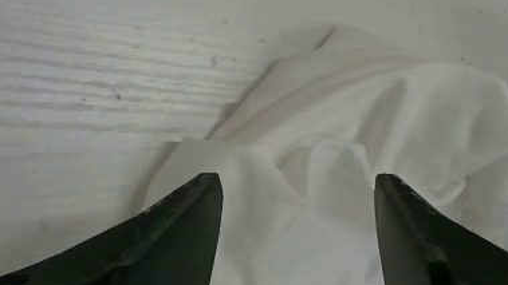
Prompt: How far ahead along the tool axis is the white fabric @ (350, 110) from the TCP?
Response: Approximately 0.071 metres.

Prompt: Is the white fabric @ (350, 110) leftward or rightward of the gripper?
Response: That's right.

